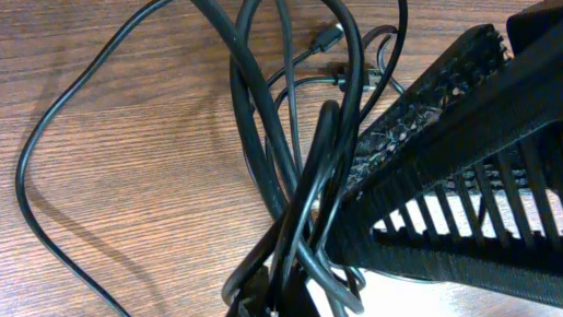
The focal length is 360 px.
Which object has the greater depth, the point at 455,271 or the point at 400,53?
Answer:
The point at 400,53.
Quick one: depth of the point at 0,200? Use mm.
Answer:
165 mm.
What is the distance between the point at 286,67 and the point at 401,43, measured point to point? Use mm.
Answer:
77 mm.
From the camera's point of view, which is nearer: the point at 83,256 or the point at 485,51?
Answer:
The point at 485,51.
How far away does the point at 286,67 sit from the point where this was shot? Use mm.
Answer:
199 mm.
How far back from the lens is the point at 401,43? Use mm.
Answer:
219 mm.
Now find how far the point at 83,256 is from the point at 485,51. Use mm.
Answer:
202 mm.
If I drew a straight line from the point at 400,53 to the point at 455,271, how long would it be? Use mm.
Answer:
170 mm.
